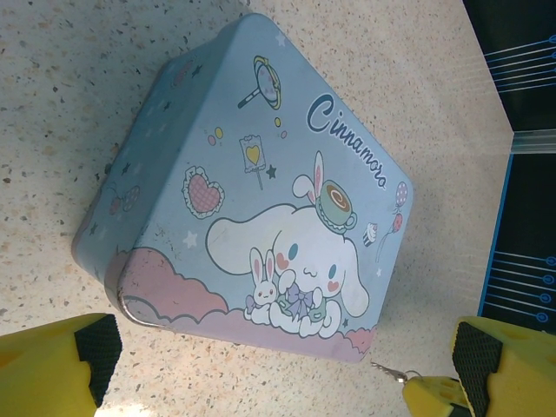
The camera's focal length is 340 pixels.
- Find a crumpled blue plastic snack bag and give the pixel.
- I don't see any crumpled blue plastic snack bag in this image.
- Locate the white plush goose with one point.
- I'd need a view that shows the white plush goose, and this one doesn't.
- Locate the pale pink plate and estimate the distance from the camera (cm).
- I don't see a pale pink plate.
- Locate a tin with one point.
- column 261, row 200
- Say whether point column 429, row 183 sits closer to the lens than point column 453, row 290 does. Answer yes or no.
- Yes
